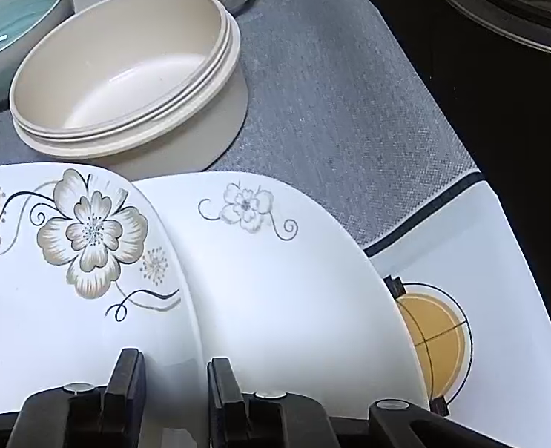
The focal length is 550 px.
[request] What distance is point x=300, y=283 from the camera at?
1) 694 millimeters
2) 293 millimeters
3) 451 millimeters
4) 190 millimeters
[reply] 4
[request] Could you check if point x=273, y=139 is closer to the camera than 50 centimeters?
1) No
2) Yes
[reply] 2
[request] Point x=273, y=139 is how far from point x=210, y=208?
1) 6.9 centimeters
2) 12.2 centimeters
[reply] 1
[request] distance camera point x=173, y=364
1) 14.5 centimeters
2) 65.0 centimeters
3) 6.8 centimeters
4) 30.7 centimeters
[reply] 1
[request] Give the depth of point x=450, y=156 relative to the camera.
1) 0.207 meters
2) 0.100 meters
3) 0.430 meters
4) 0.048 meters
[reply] 1
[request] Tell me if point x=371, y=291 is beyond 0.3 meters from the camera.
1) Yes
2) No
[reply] 2
